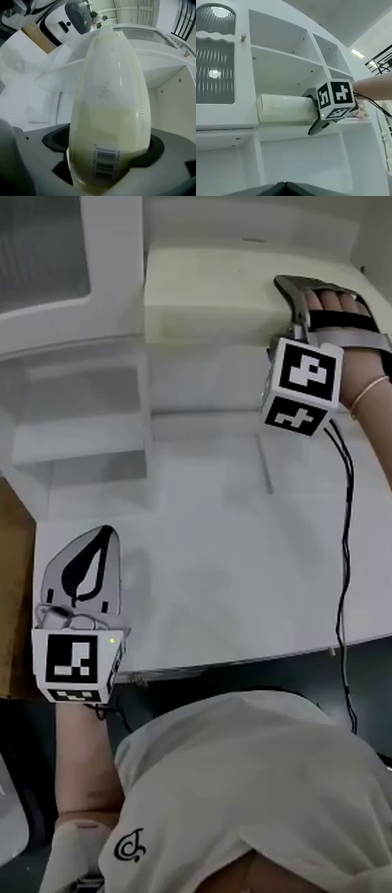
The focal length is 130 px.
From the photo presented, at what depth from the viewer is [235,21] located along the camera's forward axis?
46.7 centimetres

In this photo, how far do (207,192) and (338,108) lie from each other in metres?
0.52

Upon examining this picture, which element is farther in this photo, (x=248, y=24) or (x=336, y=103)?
(x=248, y=24)

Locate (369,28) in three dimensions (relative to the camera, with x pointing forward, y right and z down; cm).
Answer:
(434.0, 285.1, -270.0)

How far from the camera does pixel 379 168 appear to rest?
2.012ft

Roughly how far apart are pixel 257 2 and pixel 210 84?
1.25m

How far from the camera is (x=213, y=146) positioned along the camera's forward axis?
14.44 inches

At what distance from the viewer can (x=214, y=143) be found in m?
0.33

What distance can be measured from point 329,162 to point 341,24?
537.8 centimetres

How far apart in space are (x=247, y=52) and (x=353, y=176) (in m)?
0.95

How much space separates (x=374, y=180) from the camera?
2.024 feet

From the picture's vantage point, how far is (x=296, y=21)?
4.397ft

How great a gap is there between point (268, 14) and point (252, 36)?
158 mm

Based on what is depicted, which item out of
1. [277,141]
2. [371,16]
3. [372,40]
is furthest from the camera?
[372,40]

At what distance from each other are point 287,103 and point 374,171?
2.360 ft

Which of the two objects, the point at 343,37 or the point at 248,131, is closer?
the point at 248,131

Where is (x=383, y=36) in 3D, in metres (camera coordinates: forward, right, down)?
(4.601, 3.631, -2.599)

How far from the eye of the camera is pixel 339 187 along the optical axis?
2.154 feet

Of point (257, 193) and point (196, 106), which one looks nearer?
point (257, 193)

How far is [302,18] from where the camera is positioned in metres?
1.48

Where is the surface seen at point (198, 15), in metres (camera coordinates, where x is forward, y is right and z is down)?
(0.388, -0.360, -0.340)

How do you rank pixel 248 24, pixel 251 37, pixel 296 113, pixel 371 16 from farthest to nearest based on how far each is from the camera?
pixel 371 16 → pixel 251 37 → pixel 248 24 → pixel 296 113

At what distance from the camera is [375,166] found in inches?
25.07
